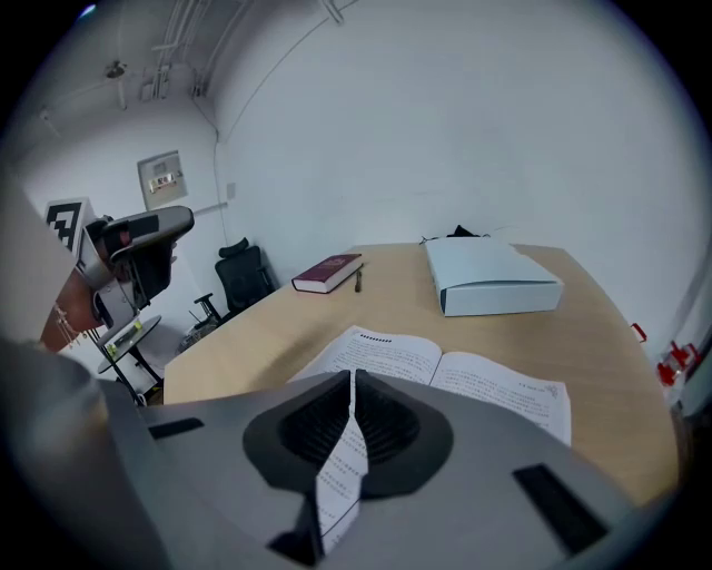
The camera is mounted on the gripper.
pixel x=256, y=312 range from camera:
483 mm
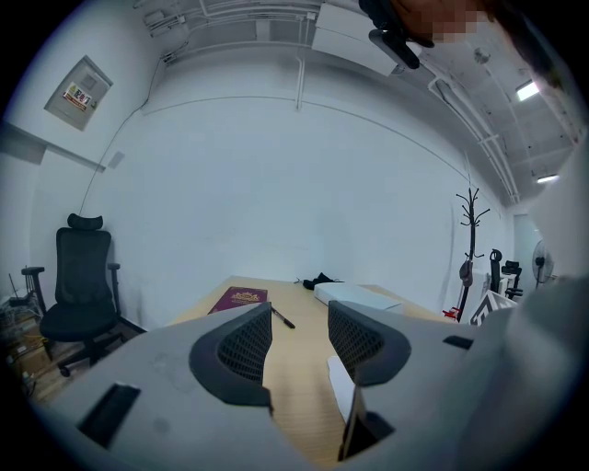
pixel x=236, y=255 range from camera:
794 mm
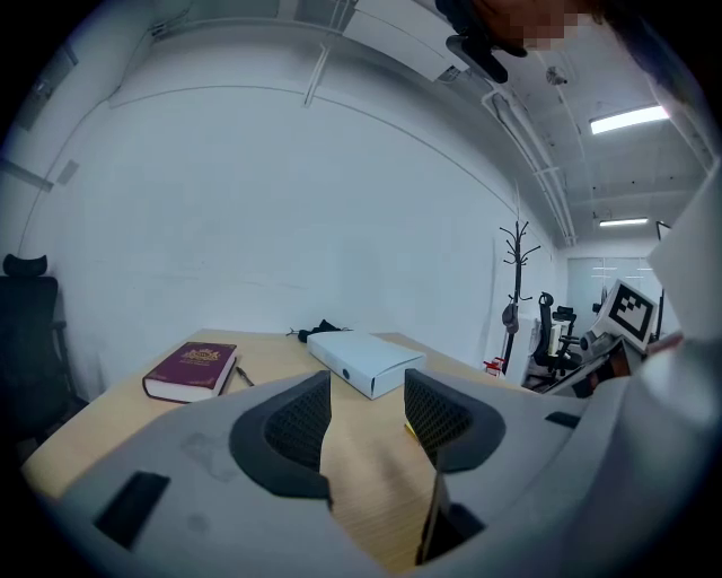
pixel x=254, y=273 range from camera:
658 mm
